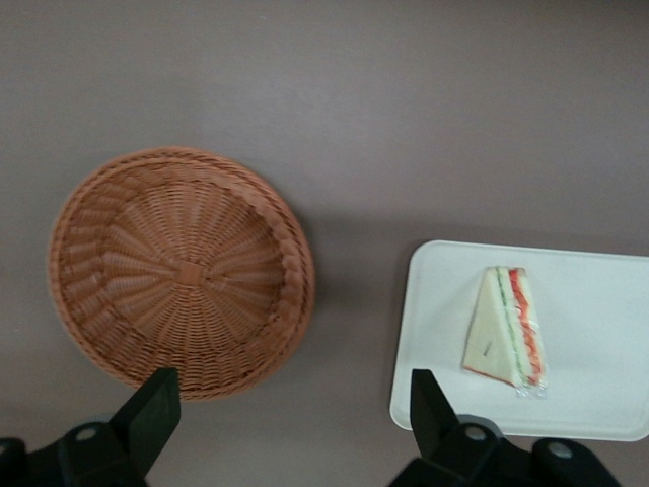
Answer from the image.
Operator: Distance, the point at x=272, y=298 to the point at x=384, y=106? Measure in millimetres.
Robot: Approx. 265 millimetres
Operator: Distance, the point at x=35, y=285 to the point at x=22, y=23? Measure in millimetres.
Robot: Approx. 297 millimetres
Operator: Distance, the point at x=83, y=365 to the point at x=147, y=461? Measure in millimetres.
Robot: Approx. 482 millimetres
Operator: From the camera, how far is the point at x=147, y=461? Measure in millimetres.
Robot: Approx. 120 millimetres
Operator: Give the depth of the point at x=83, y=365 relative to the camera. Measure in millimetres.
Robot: Approx. 513 millimetres
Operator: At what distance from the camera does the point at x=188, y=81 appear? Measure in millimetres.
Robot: Approx. 441 millimetres
